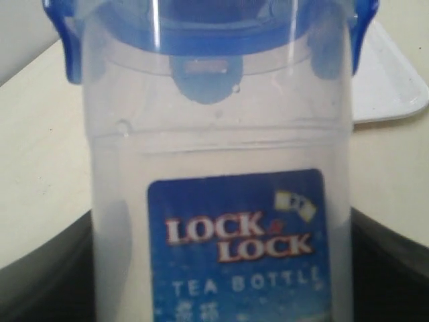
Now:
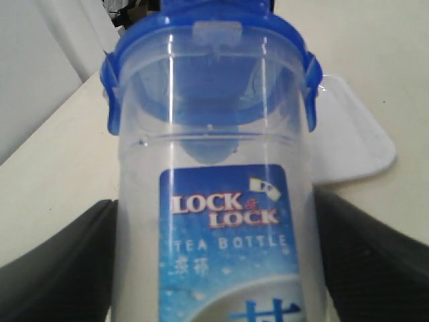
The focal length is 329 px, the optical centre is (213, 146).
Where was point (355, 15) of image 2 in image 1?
out of view
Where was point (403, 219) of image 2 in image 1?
out of view
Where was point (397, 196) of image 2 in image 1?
[427, 142]
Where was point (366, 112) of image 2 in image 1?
[401, 55]
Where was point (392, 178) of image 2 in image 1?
[423, 123]
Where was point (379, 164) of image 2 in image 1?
[410, 108]
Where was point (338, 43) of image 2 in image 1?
out of view
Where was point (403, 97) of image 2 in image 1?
out of view
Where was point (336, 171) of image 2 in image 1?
[361, 112]
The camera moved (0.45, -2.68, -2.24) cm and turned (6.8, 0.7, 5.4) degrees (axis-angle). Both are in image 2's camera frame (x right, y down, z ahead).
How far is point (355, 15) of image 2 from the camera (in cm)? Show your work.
Same point in image 1: out of view, so can't triangulate
Depth ~ 55.9 cm
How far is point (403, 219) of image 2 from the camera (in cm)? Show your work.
Same point in image 1: out of view, so can't triangulate
Depth ~ 22.8 cm
